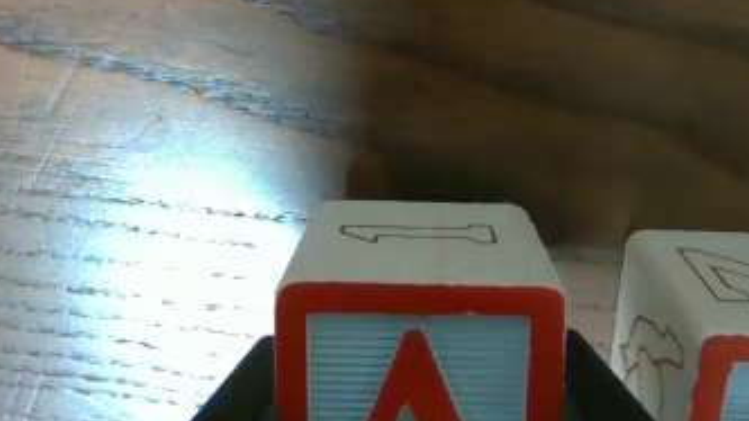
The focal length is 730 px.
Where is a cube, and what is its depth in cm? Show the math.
Location: (421, 293)
Opposite edges: (275, 366), (563, 366)
Size in pixels = 563 - 275 = 288 px
Actual size: about 3.0 cm
Distance = focal length * actual size / size in pixels = 730 * 3.0 / 288 = 7.6 cm
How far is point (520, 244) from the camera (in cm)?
8.8
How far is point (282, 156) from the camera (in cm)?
11.1
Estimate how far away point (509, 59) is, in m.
0.107
